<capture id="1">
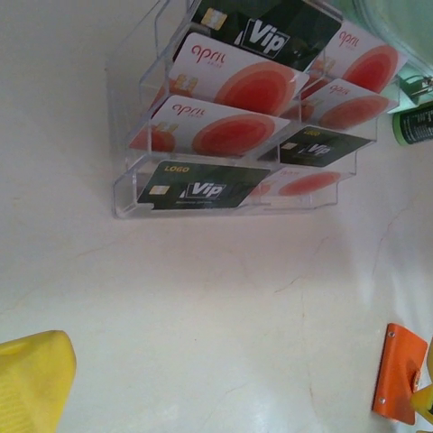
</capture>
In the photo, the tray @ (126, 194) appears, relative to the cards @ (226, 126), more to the left.
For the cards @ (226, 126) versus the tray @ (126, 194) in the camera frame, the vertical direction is up.
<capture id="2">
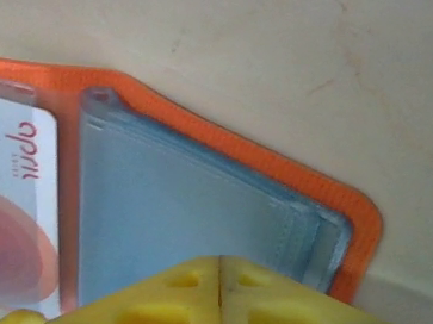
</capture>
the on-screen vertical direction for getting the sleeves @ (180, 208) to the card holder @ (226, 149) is up
